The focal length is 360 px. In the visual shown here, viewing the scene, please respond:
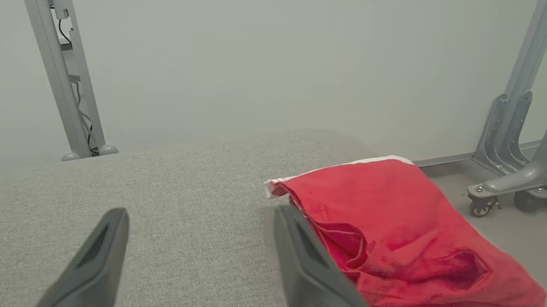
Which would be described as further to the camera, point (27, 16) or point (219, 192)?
point (27, 16)

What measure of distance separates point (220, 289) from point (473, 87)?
3.035ft

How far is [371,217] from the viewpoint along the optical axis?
26.4 centimetres

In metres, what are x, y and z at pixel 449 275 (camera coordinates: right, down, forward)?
(0.100, 0.071, 0.227)

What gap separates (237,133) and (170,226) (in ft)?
1.720

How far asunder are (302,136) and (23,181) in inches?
13.63

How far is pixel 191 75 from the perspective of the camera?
28.08 inches

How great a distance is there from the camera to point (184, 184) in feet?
1.177

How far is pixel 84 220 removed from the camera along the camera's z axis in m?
0.294

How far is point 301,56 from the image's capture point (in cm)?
78.1

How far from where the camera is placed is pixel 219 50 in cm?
71.3

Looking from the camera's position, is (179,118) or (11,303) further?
(179,118)

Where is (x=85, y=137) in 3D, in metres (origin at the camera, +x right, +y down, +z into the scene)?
(-0.385, -0.036, 0.695)

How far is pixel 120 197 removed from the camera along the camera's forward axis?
0.331 m

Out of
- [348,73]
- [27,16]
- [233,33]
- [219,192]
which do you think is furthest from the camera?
[348,73]

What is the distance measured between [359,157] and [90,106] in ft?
1.683

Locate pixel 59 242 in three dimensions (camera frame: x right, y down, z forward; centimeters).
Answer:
(-17.4, 7.2, 26.5)

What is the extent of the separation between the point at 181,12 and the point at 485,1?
0.643 metres

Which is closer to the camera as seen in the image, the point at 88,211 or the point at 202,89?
the point at 88,211

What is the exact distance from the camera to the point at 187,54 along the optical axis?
692 millimetres

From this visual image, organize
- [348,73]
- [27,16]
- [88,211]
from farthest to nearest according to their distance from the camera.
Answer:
[348,73], [27,16], [88,211]

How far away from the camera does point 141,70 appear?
67.4 centimetres

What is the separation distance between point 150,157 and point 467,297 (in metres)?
0.336
